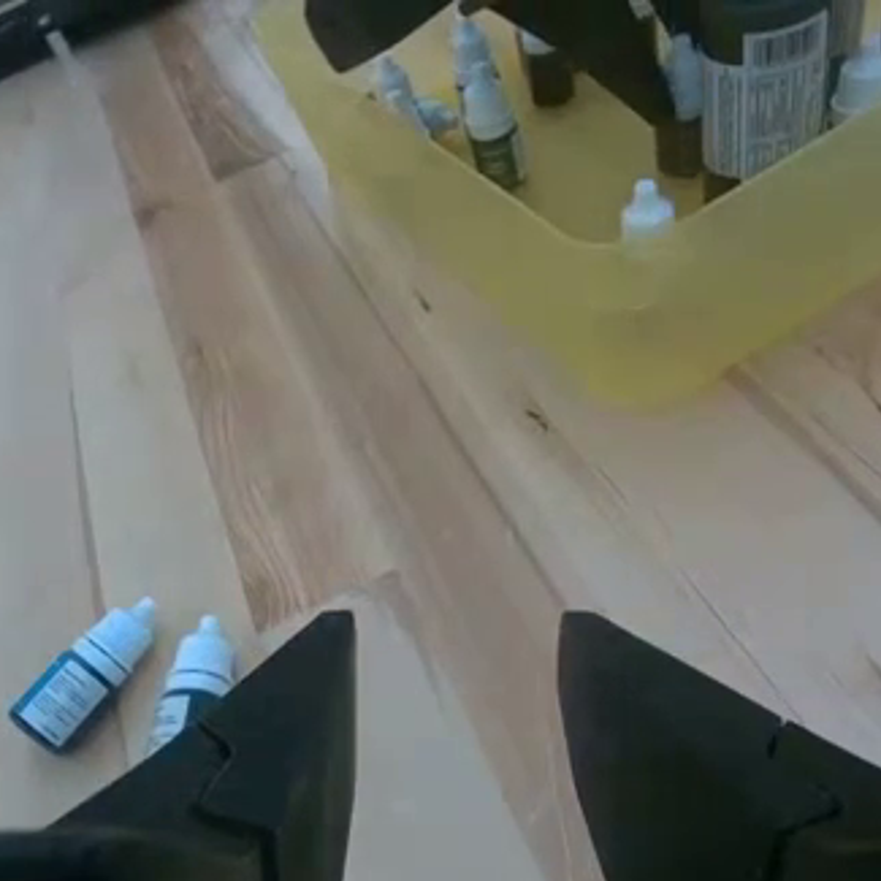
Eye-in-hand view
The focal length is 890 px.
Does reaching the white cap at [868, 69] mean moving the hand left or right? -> right
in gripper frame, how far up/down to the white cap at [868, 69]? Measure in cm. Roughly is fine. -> up by 8 cm
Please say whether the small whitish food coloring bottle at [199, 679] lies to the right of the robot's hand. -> no
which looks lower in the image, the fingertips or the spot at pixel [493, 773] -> the spot at pixel [493, 773]
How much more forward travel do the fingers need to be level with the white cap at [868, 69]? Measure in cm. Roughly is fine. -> 19 cm
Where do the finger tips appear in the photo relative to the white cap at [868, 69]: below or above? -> below
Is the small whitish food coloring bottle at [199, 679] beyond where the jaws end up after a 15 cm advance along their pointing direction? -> no
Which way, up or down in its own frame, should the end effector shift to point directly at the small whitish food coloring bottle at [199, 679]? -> down
